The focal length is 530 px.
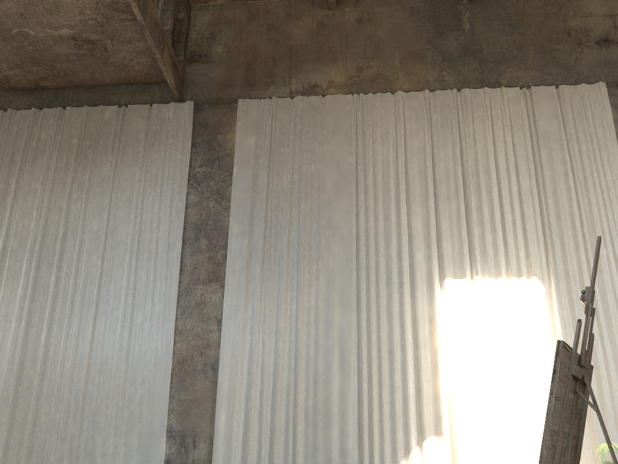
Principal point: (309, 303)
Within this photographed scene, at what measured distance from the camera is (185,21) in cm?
1217

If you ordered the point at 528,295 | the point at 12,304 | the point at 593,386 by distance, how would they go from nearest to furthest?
the point at 593,386 < the point at 528,295 < the point at 12,304

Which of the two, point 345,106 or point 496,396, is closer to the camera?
point 496,396

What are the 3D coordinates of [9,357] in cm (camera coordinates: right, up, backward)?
(-572, -102, -1012)

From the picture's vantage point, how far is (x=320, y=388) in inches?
373

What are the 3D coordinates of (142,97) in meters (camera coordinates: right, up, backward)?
(-3.76, 4.64, -11.94)

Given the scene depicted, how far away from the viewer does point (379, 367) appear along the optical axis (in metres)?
9.51

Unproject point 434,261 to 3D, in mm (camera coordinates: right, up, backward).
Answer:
(2382, 804, -10042)

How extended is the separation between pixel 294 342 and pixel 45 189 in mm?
6334

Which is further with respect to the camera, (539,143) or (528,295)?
(539,143)

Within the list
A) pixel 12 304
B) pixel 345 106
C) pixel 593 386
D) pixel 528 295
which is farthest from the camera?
pixel 345 106

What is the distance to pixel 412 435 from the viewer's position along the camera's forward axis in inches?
358

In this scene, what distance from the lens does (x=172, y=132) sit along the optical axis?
11417mm

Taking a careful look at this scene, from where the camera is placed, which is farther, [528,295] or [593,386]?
[528,295]

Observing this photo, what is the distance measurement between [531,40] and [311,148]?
546 cm

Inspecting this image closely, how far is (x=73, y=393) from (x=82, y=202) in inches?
157

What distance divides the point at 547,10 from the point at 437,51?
8.65 feet

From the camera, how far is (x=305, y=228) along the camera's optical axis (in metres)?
10.4

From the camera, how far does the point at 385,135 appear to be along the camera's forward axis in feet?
35.9

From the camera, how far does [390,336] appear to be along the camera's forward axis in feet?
31.7

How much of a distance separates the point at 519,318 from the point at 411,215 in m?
2.78

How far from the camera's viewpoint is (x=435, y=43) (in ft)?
38.6

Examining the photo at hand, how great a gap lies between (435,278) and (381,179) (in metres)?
2.35
